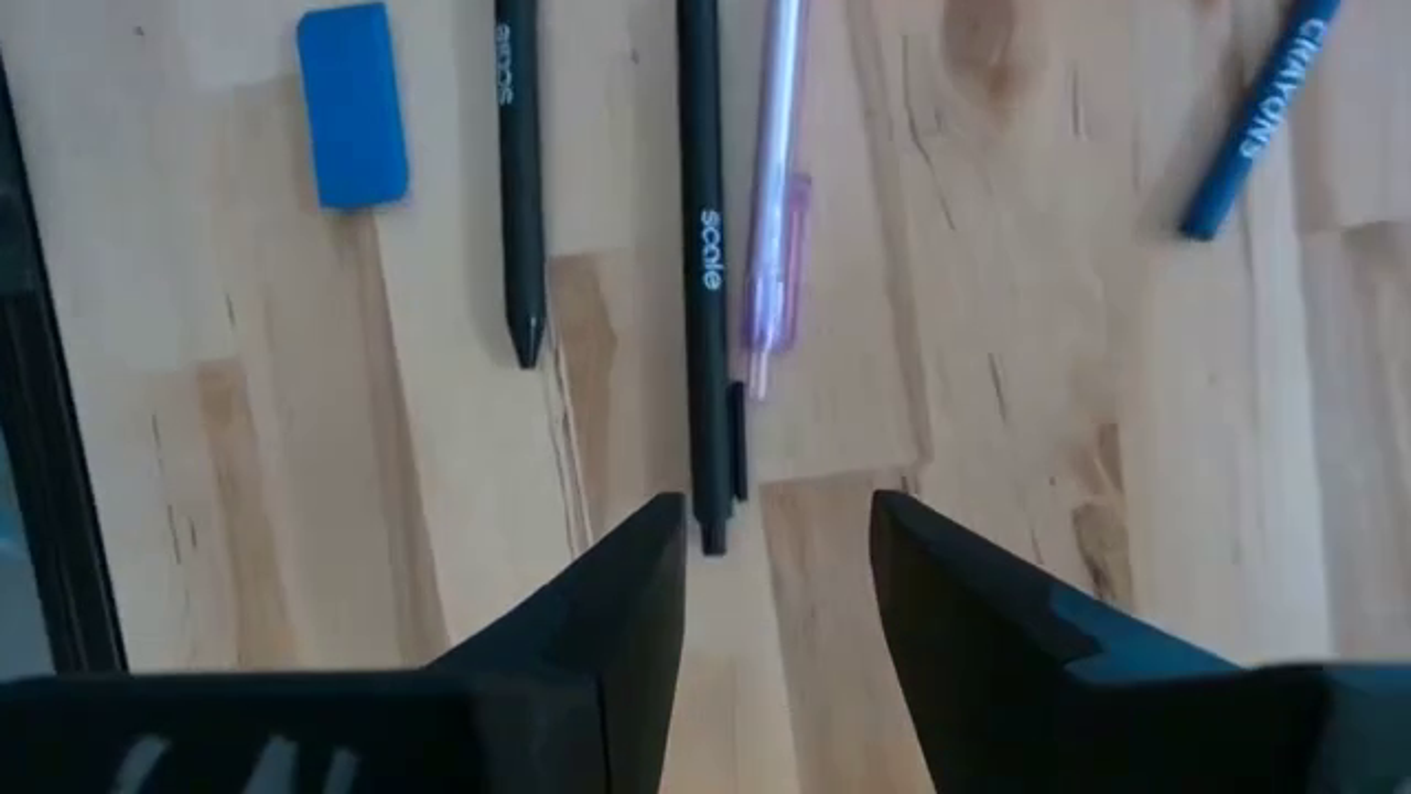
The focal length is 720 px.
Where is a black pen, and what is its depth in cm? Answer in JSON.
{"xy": [512, 73], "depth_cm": 17.1}
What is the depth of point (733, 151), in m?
0.174
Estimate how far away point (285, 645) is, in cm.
19.3
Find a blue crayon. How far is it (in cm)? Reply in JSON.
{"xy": [1301, 45], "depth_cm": 16.0}
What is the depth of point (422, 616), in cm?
18.9
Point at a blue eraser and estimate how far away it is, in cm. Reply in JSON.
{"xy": [345, 34], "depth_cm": 17.6}
